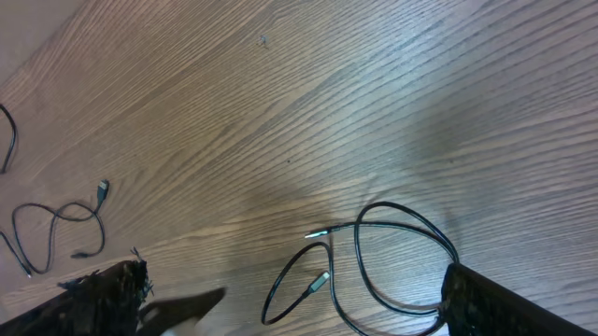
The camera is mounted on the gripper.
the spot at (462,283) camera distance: 8.3 cm
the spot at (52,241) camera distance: 61.4 cm
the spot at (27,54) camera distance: 51.2 cm
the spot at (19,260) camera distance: 67.8 cm
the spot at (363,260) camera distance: 37.0 cm
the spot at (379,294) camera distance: 37.2 cm
